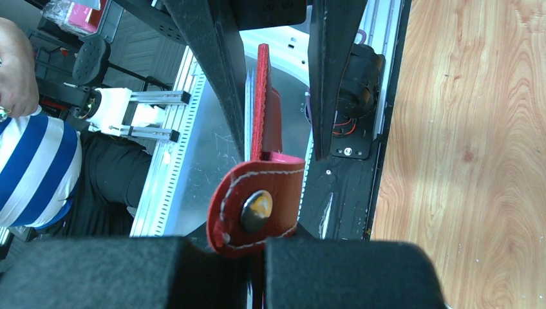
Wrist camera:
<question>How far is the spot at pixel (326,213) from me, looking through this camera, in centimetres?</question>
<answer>Looking through the camera, the spot at pixel (326,213) is about 48.4 centimetres away.</answer>
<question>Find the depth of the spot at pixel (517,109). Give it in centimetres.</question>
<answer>The depth of the spot at pixel (517,109) is 38.8 centimetres.</answer>
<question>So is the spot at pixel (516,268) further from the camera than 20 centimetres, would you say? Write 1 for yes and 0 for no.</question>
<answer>1</answer>
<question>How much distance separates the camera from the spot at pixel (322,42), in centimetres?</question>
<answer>The estimated depth of the spot at pixel (322,42) from the camera is 10.3 centimetres.</answer>
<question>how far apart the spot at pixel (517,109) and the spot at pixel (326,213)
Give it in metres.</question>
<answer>The Euclidean distance from the spot at pixel (517,109) to the spot at pixel (326,213) measures 0.317 metres.</answer>
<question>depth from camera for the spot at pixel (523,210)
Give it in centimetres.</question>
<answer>Measured from the camera, the spot at pixel (523,210) is 35.7 centimetres away.</answer>
